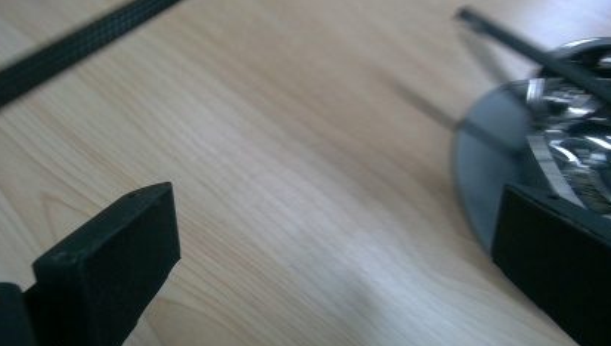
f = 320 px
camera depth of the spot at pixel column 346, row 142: 0.186 m
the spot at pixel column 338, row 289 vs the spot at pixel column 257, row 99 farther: the spot at pixel column 257, row 99
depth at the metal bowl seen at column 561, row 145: 0.179 m
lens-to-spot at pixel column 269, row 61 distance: 0.208 m
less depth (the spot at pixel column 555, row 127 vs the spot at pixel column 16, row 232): the spot at pixel column 16, row 232
